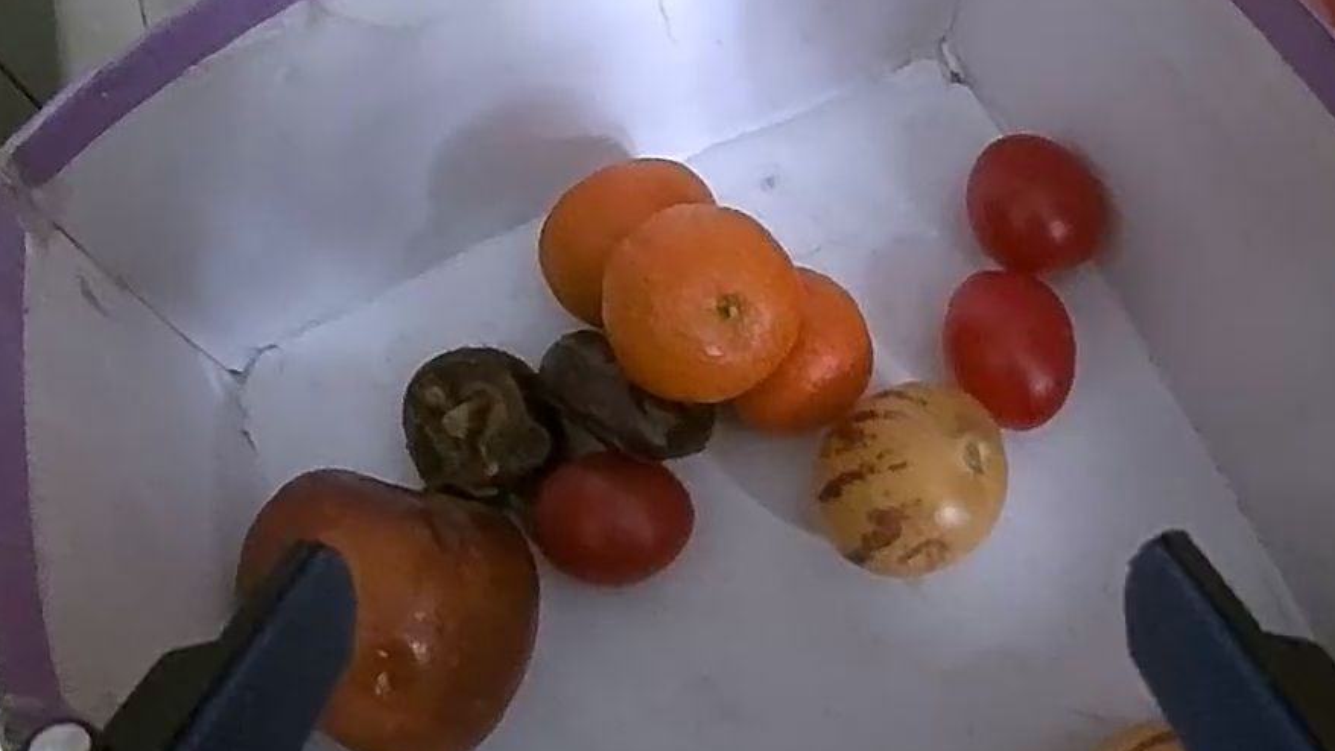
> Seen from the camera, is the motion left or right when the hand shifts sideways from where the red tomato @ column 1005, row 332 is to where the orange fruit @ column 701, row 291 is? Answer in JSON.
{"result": "left"}
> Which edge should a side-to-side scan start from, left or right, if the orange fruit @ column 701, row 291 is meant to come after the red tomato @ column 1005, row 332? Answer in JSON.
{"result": "right"}
